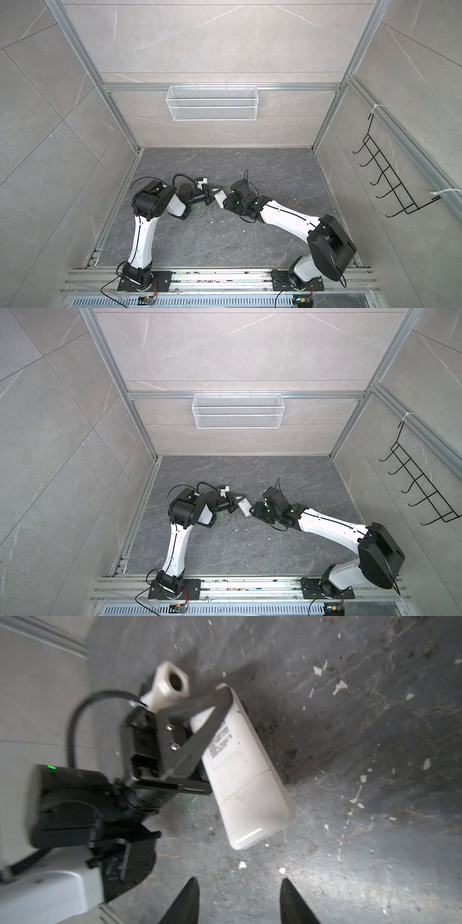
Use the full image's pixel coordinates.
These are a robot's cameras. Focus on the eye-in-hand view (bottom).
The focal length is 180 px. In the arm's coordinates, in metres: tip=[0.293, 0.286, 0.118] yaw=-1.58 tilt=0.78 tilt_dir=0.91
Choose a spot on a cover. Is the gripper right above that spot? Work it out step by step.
Cover: at (252, 810)
Where the gripper would land: (305, 834)
Offset right in the image ≈ -0.015 m
Offset up in the image ≈ 0.031 m
Image right, in the arm's axes = (cos(yaw), sin(yaw)) = (cos(-1.58), sin(-1.58)) = (-0.009, -1.000)
Image up, in the arm's axes = (-sin(yaw), cos(yaw)) = (1.000, -0.009)
Move = offset right × image right + offset up × image up = -0.015 × (-0.009, -1.000) + 0.031 × (1.000, -0.009) = (0.031, 0.015) m
New position = tip + move = (0.293, 0.286) + (0.031, 0.015) = (0.324, 0.301) m
Distance to move = √(0.031² + 0.015²) = 0.034 m
Lined up (within 0.02 m)? 0.034 ≥ 0.02, so no
